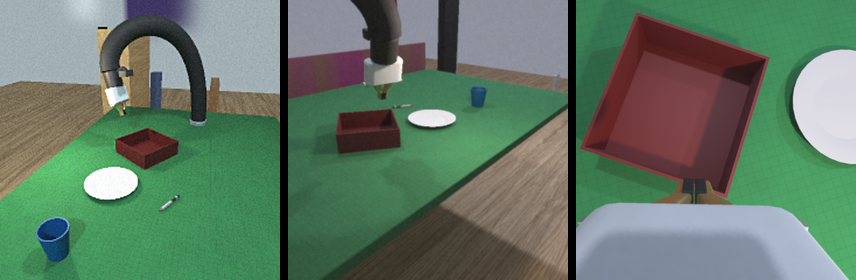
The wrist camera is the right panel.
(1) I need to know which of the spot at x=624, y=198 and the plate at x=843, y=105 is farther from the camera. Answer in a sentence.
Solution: Of the spot at x=624, y=198 and the plate at x=843, y=105, the more distant from the viewpoint is the plate at x=843, y=105.
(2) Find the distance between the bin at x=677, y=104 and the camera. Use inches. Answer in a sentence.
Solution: From the viewpoint of this photo, the bin at x=677, y=104 is 12.0 in away.
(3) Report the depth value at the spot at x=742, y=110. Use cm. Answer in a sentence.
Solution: In this image, the depth of the spot at x=742, y=110 is roughly 31.4 cm.
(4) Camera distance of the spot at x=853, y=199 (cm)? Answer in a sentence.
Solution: The distance between the lens and the spot at x=853, y=199 is 32.5 cm.
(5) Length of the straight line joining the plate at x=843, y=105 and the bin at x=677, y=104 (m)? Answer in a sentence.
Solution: From the plate at x=843, y=105 to the bin at x=677, y=104 it is 0.254 m.
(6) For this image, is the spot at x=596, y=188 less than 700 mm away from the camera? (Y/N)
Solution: Y
